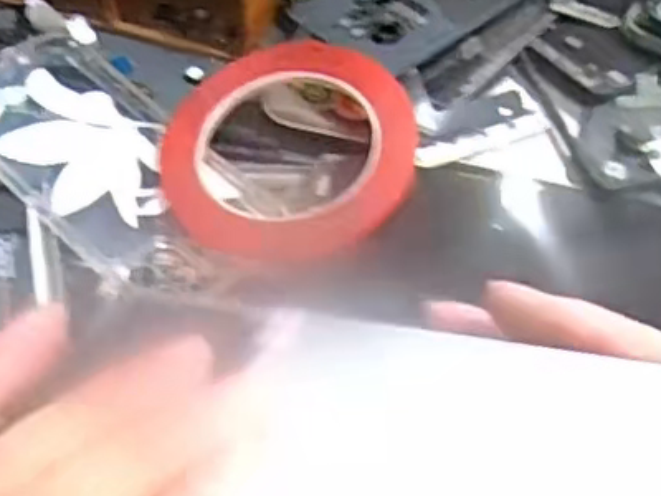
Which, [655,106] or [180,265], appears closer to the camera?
[180,265]

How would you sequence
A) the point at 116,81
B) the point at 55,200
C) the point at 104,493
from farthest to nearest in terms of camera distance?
1. the point at 116,81
2. the point at 55,200
3. the point at 104,493

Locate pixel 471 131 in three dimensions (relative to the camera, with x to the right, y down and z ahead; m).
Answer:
(0.065, -0.054, 0.454)

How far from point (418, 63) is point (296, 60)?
5.7 centimetres

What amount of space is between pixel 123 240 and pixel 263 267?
61 millimetres

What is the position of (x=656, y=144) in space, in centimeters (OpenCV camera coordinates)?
(14.9, -4.7, 45.2)

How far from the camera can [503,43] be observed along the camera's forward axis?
0.477 metres

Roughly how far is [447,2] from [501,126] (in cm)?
7.1

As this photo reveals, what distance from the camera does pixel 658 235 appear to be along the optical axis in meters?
0.420

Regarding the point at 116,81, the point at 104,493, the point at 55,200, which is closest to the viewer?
the point at 104,493

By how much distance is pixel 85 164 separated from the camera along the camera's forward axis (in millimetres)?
430

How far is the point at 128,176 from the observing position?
433 millimetres

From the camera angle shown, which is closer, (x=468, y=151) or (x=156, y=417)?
(x=156, y=417)

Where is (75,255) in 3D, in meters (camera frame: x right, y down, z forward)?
(-0.106, 0.003, 0.402)

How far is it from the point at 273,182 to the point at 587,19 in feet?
0.595

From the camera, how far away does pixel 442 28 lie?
0.468 metres

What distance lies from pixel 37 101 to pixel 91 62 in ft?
0.121

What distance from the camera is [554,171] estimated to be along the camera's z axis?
0.442 metres

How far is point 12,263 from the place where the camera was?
1.276ft

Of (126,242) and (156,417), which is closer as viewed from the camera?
(156,417)

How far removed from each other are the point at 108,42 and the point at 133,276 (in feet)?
0.534

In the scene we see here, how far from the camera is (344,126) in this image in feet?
1.498

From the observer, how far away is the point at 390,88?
1.437 feet
